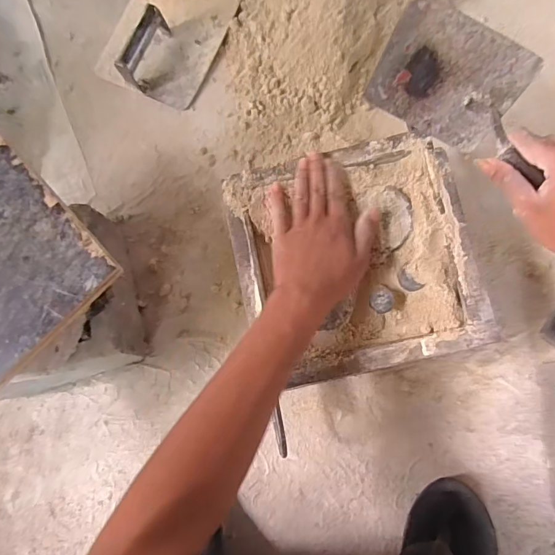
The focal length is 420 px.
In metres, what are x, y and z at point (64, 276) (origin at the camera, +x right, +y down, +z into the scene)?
(-0.212, 0.001, 0.441)

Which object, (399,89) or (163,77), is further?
(163,77)

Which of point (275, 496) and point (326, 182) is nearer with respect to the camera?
point (326, 182)

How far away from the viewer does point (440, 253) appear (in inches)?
17.32

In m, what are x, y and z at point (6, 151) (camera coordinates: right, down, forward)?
(-0.289, -0.133, 0.489)

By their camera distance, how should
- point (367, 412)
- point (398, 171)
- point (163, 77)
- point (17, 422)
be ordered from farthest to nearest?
1. point (163, 77)
2. point (17, 422)
3. point (367, 412)
4. point (398, 171)

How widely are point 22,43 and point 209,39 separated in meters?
0.310

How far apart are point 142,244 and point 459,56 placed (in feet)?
1.479

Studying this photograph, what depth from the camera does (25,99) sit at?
0.705m

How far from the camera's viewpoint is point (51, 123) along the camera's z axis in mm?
689

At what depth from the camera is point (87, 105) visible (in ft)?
2.242

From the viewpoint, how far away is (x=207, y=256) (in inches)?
23.74

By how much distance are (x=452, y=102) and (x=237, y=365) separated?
1.081ft

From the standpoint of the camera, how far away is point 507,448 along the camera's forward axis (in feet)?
1.644

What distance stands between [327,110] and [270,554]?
1.942ft

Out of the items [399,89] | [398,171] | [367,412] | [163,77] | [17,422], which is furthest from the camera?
[163,77]

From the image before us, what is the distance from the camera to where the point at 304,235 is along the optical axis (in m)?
0.430

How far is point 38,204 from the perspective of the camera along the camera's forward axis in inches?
18.38

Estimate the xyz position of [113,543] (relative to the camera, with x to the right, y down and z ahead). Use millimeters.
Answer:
(-102, 166, 259)

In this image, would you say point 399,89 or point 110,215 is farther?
point 110,215

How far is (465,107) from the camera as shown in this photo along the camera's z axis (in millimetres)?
424

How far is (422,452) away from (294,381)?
0.220 m

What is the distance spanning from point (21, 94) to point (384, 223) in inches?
23.92
